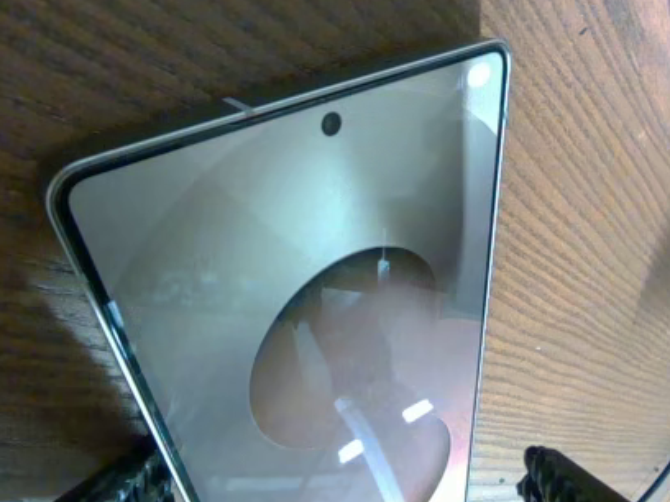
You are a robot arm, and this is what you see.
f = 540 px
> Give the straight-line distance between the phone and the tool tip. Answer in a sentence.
The phone lies roughly 46 mm from the fingertips.
